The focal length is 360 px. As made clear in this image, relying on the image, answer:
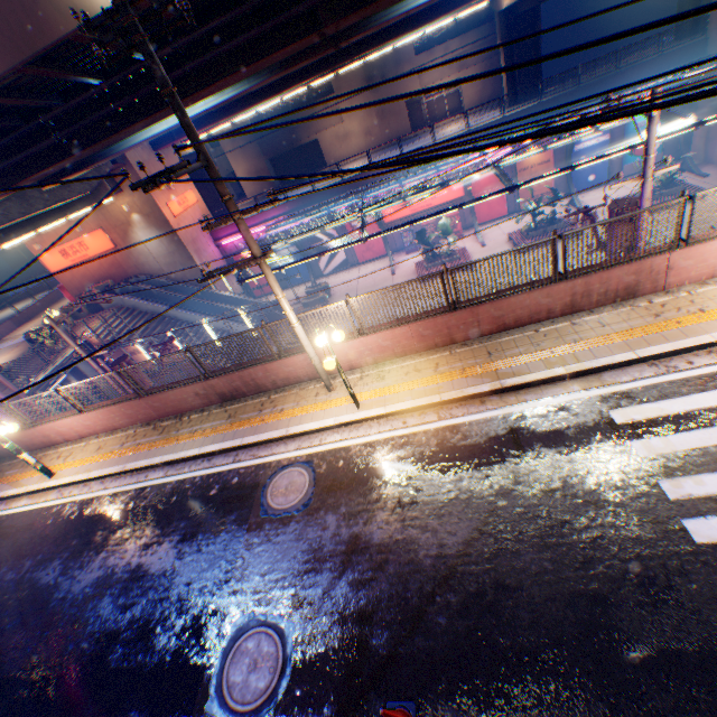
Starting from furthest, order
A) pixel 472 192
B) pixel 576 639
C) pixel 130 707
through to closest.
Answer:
1. pixel 472 192
2. pixel 130 707
3. pixel 576 639

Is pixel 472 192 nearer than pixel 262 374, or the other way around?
pixel 262 374

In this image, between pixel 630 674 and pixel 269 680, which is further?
pixel 269 680

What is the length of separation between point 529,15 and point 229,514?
41.1 meters

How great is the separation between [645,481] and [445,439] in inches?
135

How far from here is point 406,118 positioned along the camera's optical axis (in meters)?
43.1

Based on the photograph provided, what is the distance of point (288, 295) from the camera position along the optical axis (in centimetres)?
3350

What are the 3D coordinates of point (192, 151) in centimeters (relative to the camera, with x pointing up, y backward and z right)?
(1903, -3300, -1531)

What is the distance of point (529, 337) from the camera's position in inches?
357

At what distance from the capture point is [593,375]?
7.76 metres

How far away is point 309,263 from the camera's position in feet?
105

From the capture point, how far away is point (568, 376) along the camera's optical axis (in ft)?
25.9

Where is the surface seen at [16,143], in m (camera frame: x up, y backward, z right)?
(7.47, -12.48, -11.92)

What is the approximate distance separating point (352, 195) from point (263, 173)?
28.1m

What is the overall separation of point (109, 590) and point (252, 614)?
12.8 ft

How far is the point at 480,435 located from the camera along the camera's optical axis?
7.62 m

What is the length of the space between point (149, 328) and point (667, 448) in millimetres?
28024

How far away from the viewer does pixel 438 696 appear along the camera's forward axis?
4.75m

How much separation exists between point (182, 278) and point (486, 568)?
3099cm

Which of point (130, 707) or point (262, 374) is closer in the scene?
point (130, 707)

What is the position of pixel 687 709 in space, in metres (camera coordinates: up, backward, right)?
(-3.89, -3.97, 3.64)

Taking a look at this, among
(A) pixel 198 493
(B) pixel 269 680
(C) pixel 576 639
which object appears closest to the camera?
(C) pixel 576 639

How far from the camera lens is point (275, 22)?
10039 millimetres
